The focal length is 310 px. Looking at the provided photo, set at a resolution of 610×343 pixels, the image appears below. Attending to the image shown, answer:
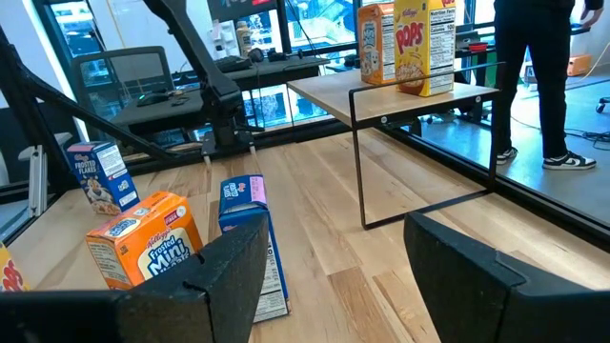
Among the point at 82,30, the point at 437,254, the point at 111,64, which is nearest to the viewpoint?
the point at 437,254

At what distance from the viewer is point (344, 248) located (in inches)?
15.03

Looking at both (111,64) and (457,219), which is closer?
(457,219)

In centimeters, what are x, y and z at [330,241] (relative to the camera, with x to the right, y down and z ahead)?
(2.3, 8.8, 39.7)

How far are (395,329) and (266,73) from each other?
3.300 feet

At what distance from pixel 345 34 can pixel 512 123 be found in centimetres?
199.0

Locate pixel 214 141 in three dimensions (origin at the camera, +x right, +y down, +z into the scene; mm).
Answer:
(-245, -78, 781)

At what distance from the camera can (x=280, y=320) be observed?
296mm

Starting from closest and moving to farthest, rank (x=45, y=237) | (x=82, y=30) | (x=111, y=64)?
(x=45, y=237) < (x=111, y=64) < (x=82, y=30)

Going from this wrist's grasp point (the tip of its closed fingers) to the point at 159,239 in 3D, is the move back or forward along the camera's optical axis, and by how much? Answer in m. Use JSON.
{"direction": "forward", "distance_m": 0.153}

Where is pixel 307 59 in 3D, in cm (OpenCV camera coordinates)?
(-1.9, -45.1, 123.8)

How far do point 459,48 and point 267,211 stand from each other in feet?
9.536

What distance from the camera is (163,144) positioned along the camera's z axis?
1.049 metres

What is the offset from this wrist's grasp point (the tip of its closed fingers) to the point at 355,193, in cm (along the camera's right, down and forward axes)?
(6.0, 1.6, 39.2)

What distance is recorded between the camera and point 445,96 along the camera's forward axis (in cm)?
38.8

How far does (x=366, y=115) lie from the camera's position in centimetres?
36.4

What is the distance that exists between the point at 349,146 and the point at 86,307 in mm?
682

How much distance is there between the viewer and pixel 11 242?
1.637 feet

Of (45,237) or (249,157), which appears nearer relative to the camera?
(45,237)

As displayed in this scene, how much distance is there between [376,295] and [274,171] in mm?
375

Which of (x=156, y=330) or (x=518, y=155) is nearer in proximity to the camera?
(x=156, y=330)

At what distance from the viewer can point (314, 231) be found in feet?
1.384

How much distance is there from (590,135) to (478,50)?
1176mm

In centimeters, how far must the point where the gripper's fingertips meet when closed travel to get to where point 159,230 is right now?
20.9

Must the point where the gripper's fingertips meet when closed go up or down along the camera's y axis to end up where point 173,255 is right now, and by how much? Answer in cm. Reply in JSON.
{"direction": "down", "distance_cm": 5.5}

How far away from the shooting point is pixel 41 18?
9.775 feet

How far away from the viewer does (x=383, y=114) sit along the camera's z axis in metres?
0.359
